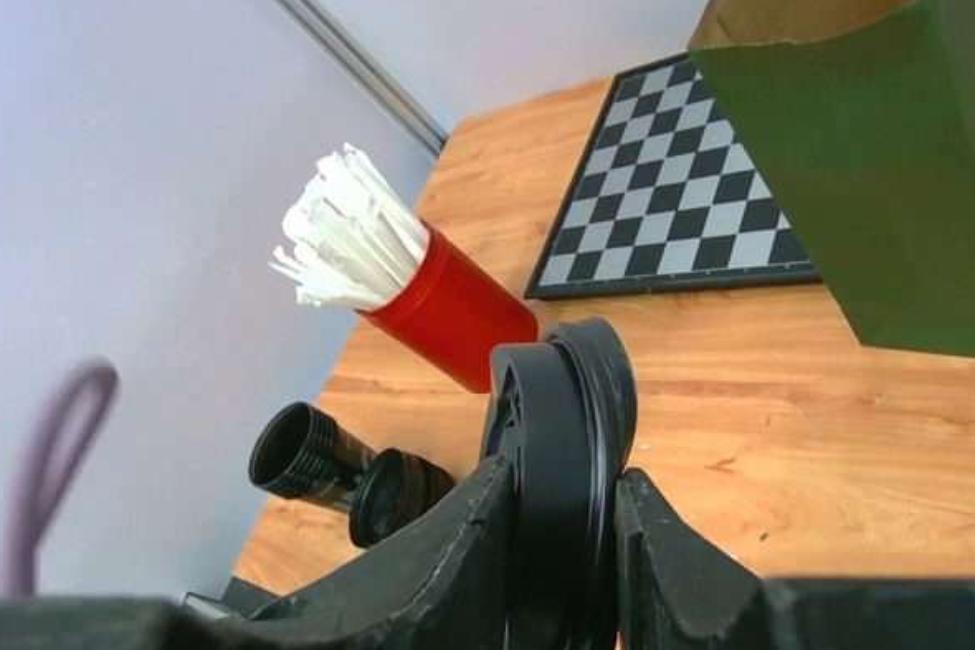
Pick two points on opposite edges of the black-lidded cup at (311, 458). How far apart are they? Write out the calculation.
Real span: about 8.1 cm
Endpoints: (293, 498), (331, 417)
Apparent span = sqrt((331 - 293)^2 + (498 - 417)^2) = 89 px
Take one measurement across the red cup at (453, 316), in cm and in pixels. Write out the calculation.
Real span: about 9.8 cm
Endpoints: (423, 358), (485, 274)
Apparent span = sqrt((485 - 423)^2 + (358 - 274)^2) = 104 px
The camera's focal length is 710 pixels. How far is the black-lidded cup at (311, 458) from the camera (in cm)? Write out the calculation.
Depth = focal length * real span / apparent span = 710 * 8.1 / 89 = 64.6 cm
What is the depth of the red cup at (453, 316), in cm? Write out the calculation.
Depth = focal length * real span / apparent span = 710 * 9.8 / 104 = 66.9 cm
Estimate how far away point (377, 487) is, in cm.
64.4
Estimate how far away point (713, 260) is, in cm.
60.4
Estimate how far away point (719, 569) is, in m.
0.088
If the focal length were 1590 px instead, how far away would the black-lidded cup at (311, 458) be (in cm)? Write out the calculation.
Depth = focal length * real span / apparent span = 1590 * 8.1 / 89 = 144.7 cm
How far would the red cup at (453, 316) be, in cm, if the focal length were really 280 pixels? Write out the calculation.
Depth = focal length * real span / apparent span = 280 * 9.8 / 104 = 26.4 cm
